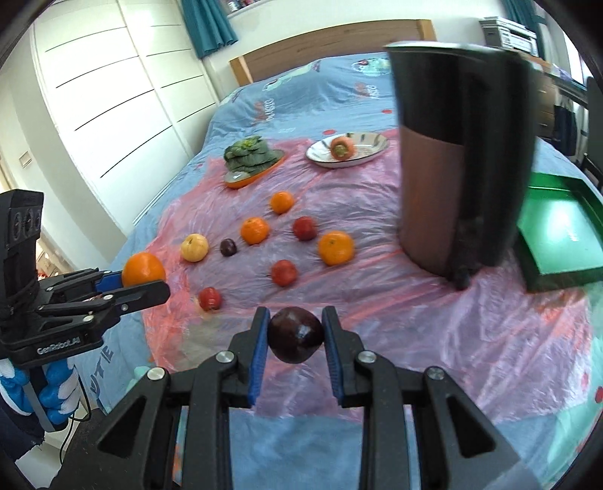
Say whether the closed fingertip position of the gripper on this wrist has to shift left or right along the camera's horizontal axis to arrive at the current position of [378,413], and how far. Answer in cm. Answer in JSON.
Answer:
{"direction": "right", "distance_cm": 2.2}

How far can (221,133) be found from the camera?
3.630ft

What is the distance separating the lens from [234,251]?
36.4 centimetres

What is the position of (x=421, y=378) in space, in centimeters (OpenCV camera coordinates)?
(4.6, 4.6, 6.6)

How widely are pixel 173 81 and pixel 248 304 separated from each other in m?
1.728

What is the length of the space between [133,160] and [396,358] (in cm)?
136.2

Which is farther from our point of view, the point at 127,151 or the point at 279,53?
the point at 279,53

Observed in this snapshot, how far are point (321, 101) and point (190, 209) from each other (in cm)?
80.6

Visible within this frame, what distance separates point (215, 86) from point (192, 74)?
281 mm

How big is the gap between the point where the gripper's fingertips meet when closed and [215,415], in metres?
0.082

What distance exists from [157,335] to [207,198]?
359mm

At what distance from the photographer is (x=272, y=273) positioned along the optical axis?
0.293 meters

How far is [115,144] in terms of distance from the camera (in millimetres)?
826

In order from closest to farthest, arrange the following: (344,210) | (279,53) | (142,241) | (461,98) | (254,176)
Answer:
(461,98), (344,210), (254,176), (142,241), (279,53)

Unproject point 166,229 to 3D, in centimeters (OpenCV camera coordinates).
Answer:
(-31.1, -5.7, 50.0)

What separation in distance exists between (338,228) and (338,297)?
0.371ft

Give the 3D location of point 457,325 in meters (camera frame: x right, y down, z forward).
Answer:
(0.151, 0.067, 0.169)

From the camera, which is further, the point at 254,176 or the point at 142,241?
the point at 142,241

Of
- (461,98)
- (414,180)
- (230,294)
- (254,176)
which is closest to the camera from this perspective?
(461,98)

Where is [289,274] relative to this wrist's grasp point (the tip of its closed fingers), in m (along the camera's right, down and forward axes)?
(-0.007, -0.010, 0.156)

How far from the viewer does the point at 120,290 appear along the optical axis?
0.126 metres

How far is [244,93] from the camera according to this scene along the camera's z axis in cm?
116.2

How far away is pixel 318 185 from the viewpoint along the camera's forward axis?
417 mm

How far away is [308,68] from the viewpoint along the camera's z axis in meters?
0.970

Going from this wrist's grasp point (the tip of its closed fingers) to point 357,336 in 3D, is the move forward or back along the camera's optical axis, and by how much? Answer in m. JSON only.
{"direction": "back", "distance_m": 0.035}

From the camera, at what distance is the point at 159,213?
62.2 cm

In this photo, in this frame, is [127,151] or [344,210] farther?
[127,151]
